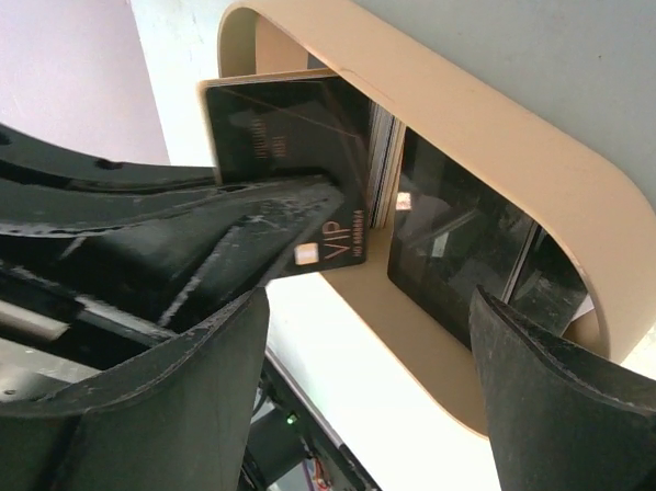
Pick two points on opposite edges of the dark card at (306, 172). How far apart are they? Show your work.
Real span: about 5.4 cm
Endpoints: (221, 180), (368, 167)
Span in pixels = sqrt((368 - 221)^2 + (180 - 167)^2) = 148 px
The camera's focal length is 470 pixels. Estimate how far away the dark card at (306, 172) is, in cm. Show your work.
Depth = focal length * real span / span in pixels = 470 * 5.4 / 148 = 17.1 cm
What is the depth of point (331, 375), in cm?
39.4
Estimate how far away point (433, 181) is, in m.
0.161
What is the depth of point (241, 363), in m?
0.115
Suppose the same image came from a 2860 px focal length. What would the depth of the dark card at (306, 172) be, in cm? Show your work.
Depth = focal length * real span / span in pixels = 2860 * 5.4 / 148 = 104.4 cm
